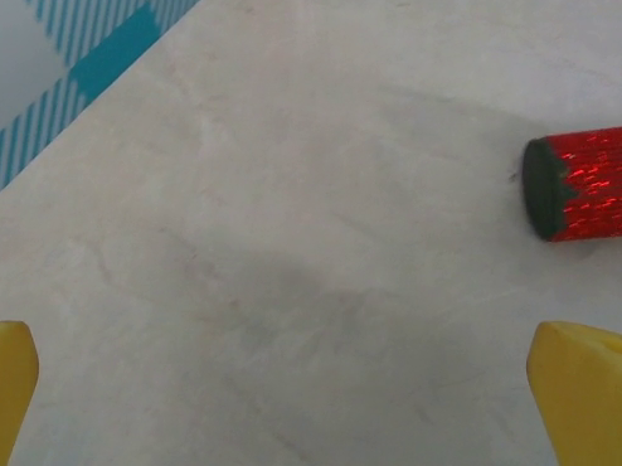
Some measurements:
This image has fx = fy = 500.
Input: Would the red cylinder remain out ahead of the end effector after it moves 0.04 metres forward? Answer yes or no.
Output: yes
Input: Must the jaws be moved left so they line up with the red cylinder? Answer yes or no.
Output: no
